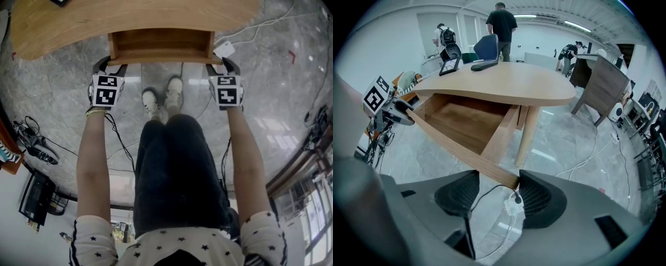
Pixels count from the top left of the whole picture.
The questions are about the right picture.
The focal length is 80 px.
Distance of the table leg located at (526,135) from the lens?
27.2 cm.

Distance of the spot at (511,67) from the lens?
28.3 cm.

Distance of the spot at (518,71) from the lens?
23.1 cm.

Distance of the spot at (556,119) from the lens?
71.8 cm.

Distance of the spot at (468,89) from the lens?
14.1 cm.

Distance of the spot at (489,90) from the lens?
13.1 cm.

